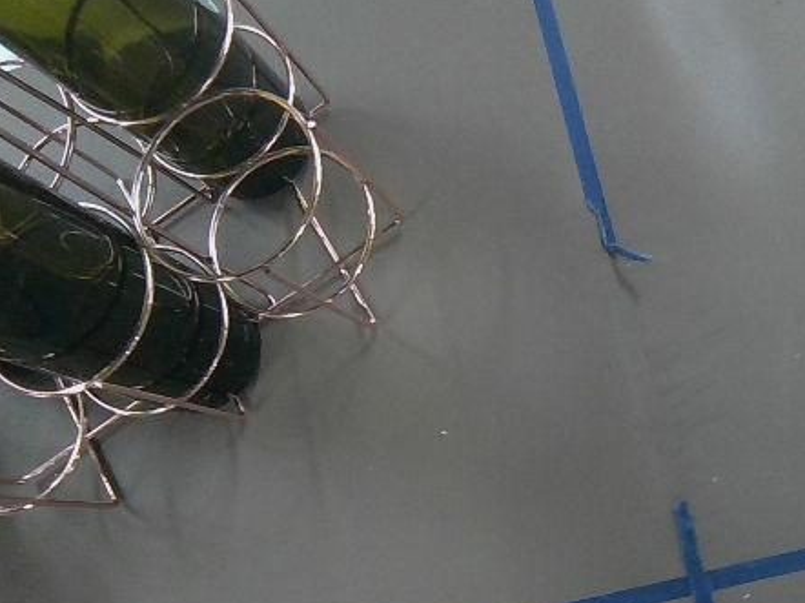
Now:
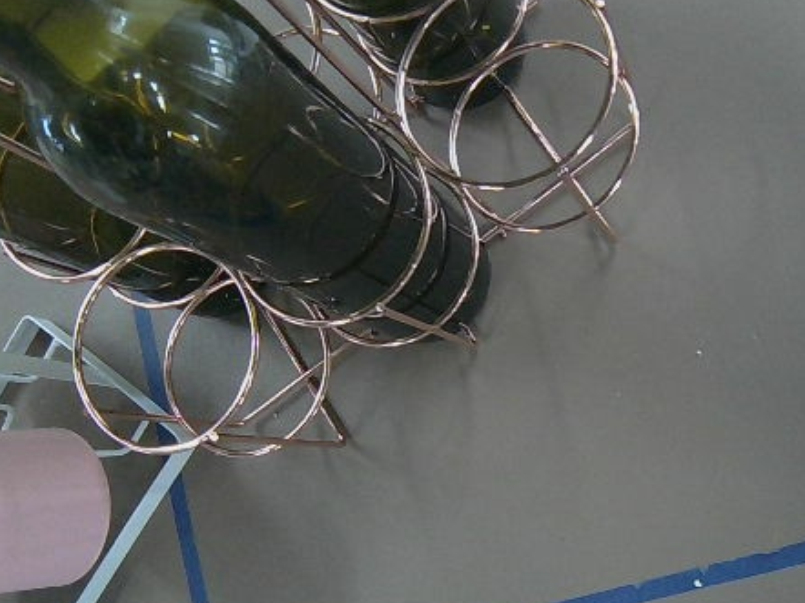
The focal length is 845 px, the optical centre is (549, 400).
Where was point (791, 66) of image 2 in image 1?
[540, 178]
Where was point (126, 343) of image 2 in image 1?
out of view
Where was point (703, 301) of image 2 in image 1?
[452, 386]
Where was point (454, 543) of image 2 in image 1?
out of view
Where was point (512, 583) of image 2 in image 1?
out of view
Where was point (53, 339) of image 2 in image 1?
out of view
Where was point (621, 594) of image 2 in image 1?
out of view
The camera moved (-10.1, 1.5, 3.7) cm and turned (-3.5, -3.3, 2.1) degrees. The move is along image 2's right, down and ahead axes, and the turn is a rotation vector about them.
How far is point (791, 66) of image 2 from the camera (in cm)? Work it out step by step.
Match in image 1: (540, 178)
Lens distortion: small
With the camera's turn undone = (540, 178) rotated by (3.5, 3.3, -2.1) degrees = (580, 121)
Disparity in x = 580 - 791 = -211 px
Pixels from centre = 580 - 549 = 31 px
Depth = (focal length · move right - pixels from centre · move ahead) / disparity = (845 · (-10.1) - 31 · 3.7) / (-211) = (-8534.5 - 114.7) / (-211) = -8649.2 / (-211) = 41.0 cm
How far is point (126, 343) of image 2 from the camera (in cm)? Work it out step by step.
Match in image 1: out of view, so can't triangulate
Depth ≈ 48.4 cm
